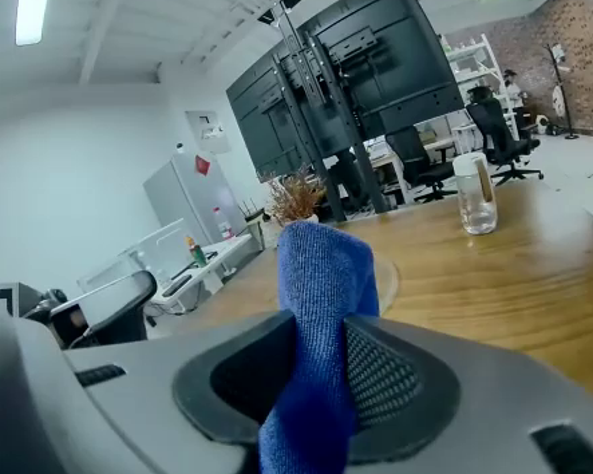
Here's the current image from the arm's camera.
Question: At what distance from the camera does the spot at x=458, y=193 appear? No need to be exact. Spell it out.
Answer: Thirty-two centimetres

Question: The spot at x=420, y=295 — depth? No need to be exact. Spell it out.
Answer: Twenty-nine centimetres

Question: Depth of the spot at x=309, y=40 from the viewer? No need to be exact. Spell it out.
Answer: Sixty centimetres

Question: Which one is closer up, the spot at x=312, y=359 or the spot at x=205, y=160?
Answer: The spot at x=312, y=359

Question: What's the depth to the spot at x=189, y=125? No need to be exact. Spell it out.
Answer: Two hundred five centimetres

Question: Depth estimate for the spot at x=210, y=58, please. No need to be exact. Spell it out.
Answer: Two hundred centimetres

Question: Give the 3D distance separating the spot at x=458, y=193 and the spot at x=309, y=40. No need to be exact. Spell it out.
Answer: Eighty-two centimetres

